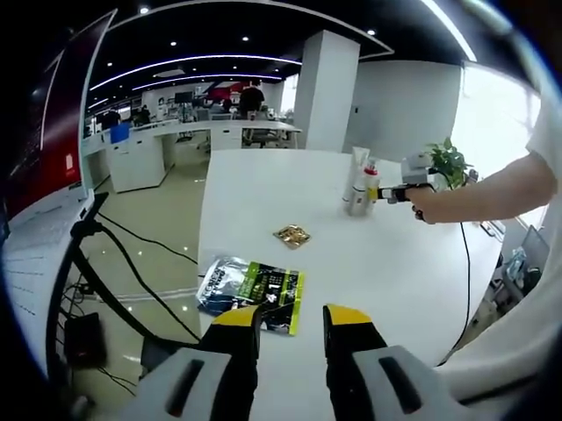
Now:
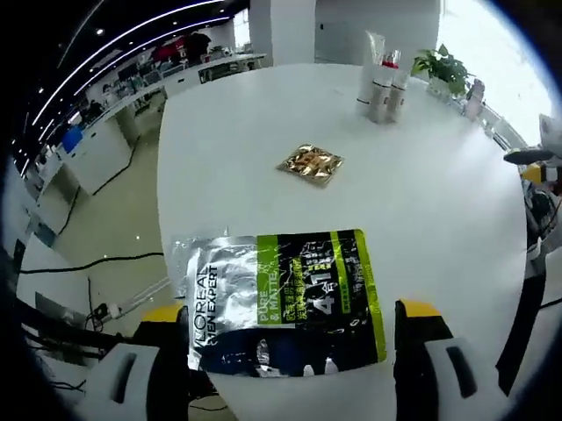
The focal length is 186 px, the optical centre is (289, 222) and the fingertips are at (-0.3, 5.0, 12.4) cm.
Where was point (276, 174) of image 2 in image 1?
[270, 236]
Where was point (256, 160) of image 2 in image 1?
[262, 226]
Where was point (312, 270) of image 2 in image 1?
[270, 282]
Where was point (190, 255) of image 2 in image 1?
[213, 260]
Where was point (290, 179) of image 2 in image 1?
[277, 241]
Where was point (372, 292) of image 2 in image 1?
[297, 304]
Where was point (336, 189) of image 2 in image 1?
[300, 253]
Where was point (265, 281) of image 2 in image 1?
[247, 280]
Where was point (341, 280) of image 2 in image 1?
[283, 290]
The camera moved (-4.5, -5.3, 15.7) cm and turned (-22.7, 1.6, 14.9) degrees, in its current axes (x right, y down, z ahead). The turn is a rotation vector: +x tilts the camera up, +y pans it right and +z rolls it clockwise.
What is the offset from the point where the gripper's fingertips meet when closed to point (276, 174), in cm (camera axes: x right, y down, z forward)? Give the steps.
Same point in image 1: (270, 236)
Lens distortion: too large to triangulate
Depth by eye ~ 21.2 cm
Right of the camera = (x - centre x) * depth / focal length = (276 - 289) * 21.2 / 186 = -1.5 cm
Down from the camera = (y - centre y) * depth / focal length = (174 - 222) * 21.2 / 186 = -5.5 cm
Offset = (right, down, depth) - fingertips = (-1.5, -5.5, 21.2) - (-0.3, 5.0, 12.4) = (-1.2, -10.5, 8.8) cm
If I closed now, would that point be between the fingertips? no
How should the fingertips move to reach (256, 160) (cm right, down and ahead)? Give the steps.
Same point in image 1: (262, 226)
Lens distortion: small
Corrected for the turn = (262, 226) rotated by (22.7, -1.6, -14.9) degrees = (247, 158)
Parallax in x = 247 - 256 = -9 px, too small to triangulate
Depth by eye ~ 22.8 cm
Right of the camera ~ -4.2 cm
Down from the camera ~ -7.9 cm
Offset = (right, down, depth) - fingertips = (-4.2, -7.9, 22.8) - (-0.3, 5.0, 12.4) = (-3.9, -12.9, 10.4) cm
If I closed now, would that point be between the fingertips? no
